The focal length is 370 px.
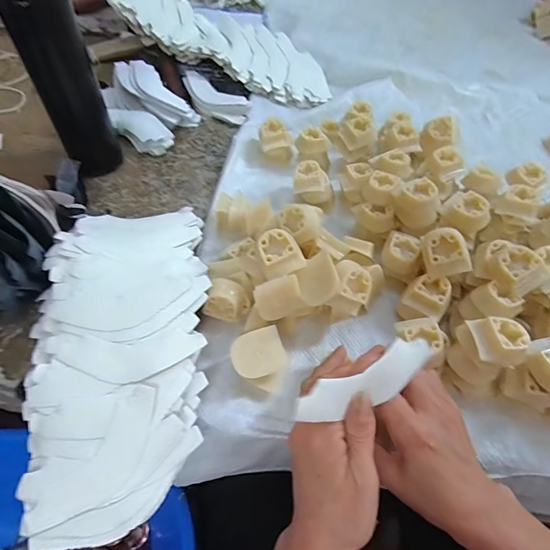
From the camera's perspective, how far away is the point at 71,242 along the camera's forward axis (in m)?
0.36

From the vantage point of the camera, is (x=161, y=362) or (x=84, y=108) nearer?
(x=161, y=362)

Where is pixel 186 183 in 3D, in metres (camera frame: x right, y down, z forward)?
(-0.117, -0.122, 0.488)

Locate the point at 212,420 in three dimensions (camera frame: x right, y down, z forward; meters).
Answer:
(-0.053, 0.122, 0.312)

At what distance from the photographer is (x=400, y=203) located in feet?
1.32

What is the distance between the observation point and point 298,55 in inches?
23.97

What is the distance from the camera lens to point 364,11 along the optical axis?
792 mm

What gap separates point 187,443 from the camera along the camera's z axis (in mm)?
292

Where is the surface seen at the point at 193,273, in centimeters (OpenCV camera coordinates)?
(-7.7, -0.2, 35.2)

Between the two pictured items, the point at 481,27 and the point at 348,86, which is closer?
the point at 348,86

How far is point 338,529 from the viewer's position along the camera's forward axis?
22.8cm

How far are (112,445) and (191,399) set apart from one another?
66 mm

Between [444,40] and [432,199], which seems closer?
[432,199]

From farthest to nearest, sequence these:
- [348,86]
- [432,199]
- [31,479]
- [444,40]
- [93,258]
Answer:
1. [444,40]
2. [348,86]
3. [432,199]
4. [93,258]
5. [31,479]

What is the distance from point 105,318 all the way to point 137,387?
0.227 feet

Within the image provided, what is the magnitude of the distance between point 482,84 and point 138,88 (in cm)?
56.6

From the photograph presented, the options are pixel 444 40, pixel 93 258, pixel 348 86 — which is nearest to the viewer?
pixel 93 258

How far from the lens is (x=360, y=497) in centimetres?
23.1

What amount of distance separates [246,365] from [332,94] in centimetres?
48.6

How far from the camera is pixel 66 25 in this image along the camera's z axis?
0.36 m

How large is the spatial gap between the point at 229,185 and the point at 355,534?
38.1 cm

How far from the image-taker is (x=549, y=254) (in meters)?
0.35

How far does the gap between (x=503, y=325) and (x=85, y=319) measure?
35.2cm
